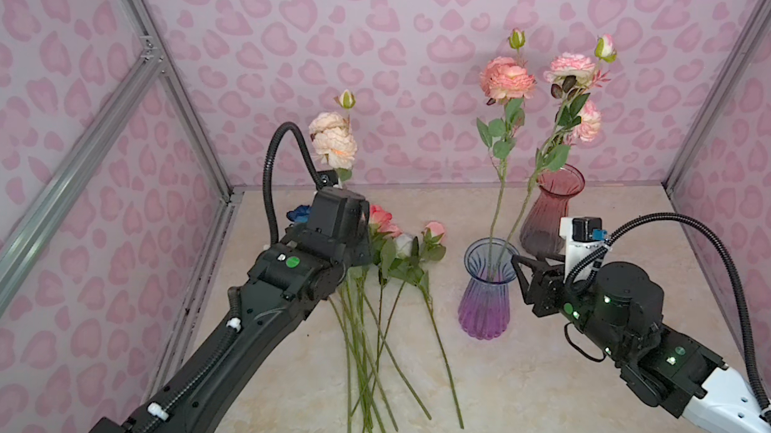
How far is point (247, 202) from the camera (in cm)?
121.6
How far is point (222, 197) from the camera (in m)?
1.27
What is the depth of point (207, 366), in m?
0.45
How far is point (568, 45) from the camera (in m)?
0.98
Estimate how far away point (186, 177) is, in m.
1.11
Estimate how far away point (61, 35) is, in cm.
73.3
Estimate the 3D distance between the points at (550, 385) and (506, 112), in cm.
52.1
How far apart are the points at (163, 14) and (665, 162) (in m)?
1.20
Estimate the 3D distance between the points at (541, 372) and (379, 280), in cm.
38.9
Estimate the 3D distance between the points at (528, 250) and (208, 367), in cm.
78.0
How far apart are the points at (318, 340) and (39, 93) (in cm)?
62.0
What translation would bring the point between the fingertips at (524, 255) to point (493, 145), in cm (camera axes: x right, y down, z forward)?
-4.3, -17.8, 4.1
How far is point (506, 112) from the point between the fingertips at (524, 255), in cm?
23.4
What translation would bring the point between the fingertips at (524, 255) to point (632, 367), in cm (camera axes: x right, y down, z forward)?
8.3, 11.7, -18.9
